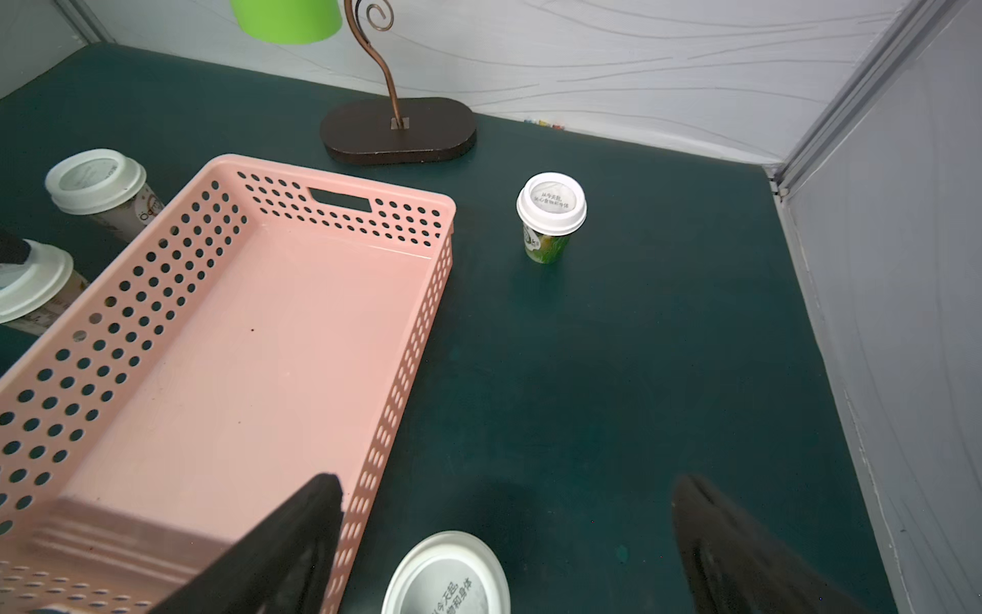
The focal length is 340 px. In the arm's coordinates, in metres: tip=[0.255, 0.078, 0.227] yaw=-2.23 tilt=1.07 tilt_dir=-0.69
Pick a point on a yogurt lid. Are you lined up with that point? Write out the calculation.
Yogurt lid: at (551, 205)
Where the gripper would land if lowered vertically: (484, 533)
Gap right in the image ≈ 0.057 m
Gap up in the image ≈ 0.266 m
Image right, in the arm's axes = (cos(yaw), sin(yaw)) = (cos(-2.23), sin(-2.23)) = (-0.612, -0.790)
Image up, in the arm's axes = (-sin(yaw), cos(yaw)) = (0.790, -0.612)
Move = gap right * image right + gap up * image up = 0.057 * (-0.612, -0.790) + 0.266 * (0.790, -0.612) = (0.175, -0.208) m
New position = tip + move = (0.255, 0.078) + (0.175, -0.208) = (0.430, -0.130) m
Distance to move = sqrt(0.175^2 + (-0.208)^2) = 0.272 m
Lined up (within 0.02 m)? 0.272 >= 0.02, so no
